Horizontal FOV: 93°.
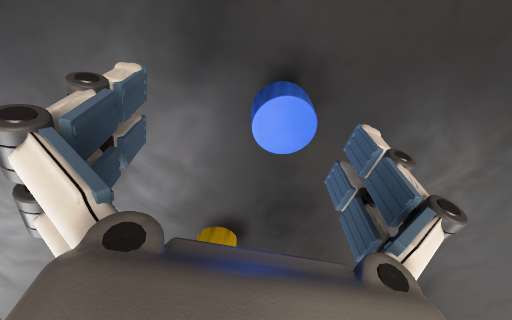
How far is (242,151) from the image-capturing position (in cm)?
20.7

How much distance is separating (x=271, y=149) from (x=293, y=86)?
0.150 feet

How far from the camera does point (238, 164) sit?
0.215m

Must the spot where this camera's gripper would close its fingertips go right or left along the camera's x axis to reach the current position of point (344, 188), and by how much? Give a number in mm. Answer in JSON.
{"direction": "right", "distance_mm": 56}

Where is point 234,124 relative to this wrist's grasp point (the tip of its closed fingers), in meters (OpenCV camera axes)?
(-0.013, -0.011, 0.044)

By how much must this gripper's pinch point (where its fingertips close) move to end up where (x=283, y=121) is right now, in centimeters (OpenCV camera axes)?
(2.2, -0.9, 1.1)

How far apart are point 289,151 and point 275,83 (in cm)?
4.9

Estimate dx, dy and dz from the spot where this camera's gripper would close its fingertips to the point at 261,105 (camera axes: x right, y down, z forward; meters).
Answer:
(0.008, -0.018, 0.005)

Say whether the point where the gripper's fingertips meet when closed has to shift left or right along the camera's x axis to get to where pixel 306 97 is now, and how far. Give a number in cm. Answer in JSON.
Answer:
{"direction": "right", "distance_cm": 3.8}

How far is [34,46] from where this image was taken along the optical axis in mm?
157

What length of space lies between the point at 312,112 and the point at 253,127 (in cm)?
3.9

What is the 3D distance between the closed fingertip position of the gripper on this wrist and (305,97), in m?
0.046

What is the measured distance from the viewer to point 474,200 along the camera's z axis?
244mm

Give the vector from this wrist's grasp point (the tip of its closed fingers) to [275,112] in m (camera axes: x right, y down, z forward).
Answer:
(0.017, -0.014, 0.008)

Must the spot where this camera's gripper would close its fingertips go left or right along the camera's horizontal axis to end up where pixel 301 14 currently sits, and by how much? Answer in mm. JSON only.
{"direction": "right", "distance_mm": 32}

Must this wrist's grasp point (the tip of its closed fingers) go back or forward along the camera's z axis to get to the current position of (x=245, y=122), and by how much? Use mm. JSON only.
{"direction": "forward", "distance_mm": 43}

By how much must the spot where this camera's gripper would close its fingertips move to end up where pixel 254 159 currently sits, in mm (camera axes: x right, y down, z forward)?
(3, 16, 64)

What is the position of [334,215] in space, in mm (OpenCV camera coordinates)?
(83, 58, 255)

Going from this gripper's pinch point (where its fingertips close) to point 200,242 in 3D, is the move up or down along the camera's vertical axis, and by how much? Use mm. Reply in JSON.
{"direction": "down", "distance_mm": 36}

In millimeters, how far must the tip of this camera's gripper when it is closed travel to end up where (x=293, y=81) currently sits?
55
